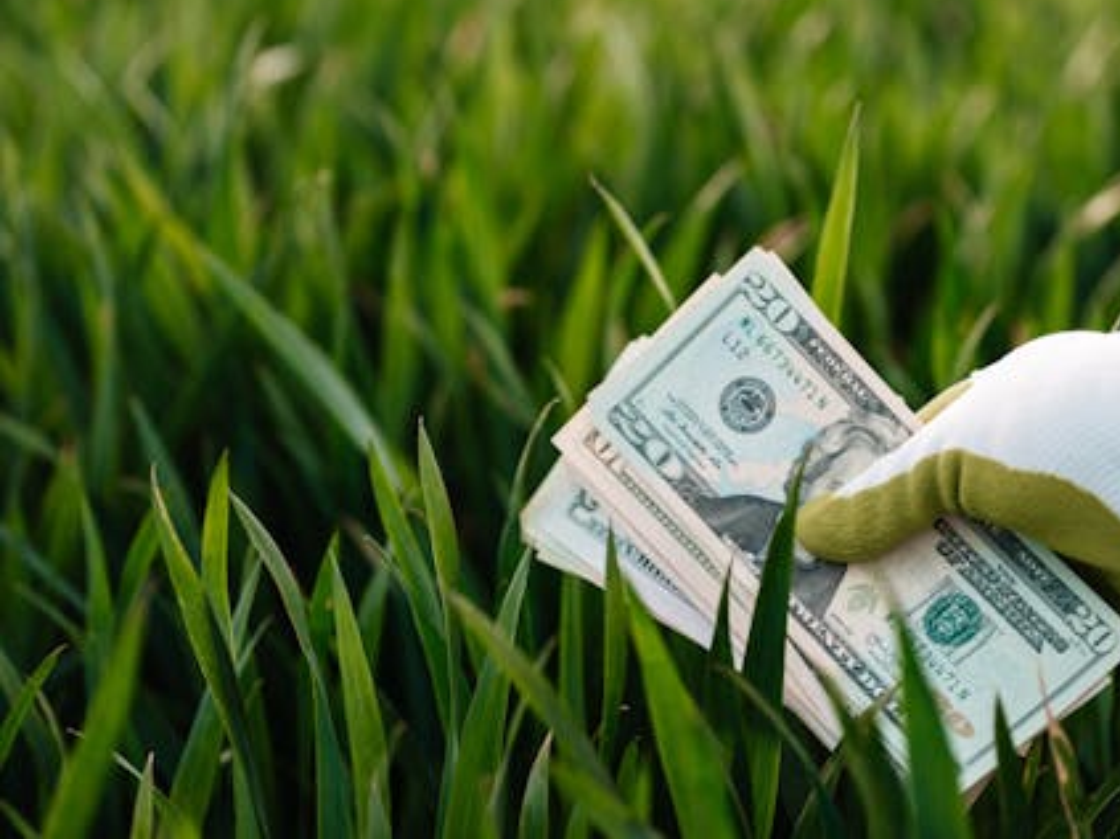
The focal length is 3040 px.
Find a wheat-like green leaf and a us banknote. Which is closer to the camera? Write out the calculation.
Wheat-like green leaf: pixel (361, 710), depth: about 82.3 cm
Us banknote: pixel (827, 422), depth: about 92.4 cm
Compare the depths: 82.3 < 92.4
Closer to the camera: wheat-like green leaf
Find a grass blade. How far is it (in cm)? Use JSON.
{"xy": [210, 652], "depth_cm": 82.4}
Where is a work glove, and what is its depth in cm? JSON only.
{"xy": [1063, 472], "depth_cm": 82.0}
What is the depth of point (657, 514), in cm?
90.3
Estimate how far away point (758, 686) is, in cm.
82.9
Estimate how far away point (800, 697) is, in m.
0.860
